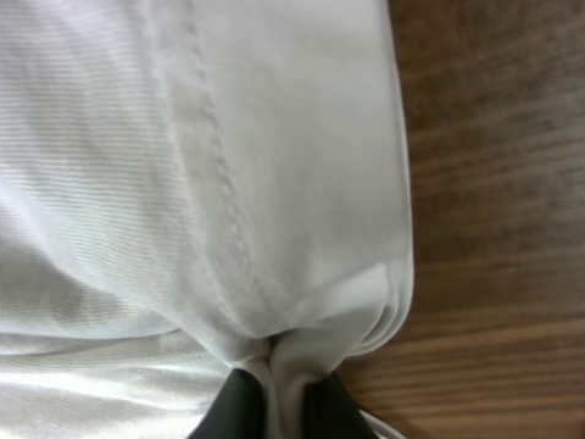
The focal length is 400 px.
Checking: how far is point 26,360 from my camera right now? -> 4.0 in
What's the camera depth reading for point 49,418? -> 4.6 in
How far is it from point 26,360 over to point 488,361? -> 4.5 in
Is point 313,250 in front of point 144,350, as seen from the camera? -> Yes
